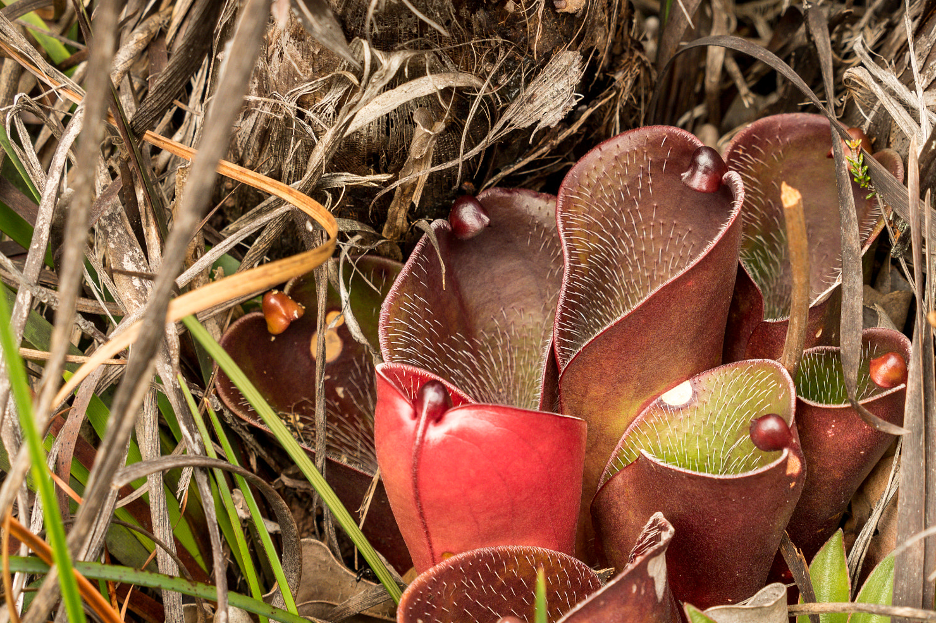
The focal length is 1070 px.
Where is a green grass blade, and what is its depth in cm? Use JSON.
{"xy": [293, 451], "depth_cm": 28.9}
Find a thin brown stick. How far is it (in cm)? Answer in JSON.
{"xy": [796, 277], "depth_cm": 27.7}
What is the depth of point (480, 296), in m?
0.351
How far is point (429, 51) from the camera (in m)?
0.311
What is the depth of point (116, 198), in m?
0.339
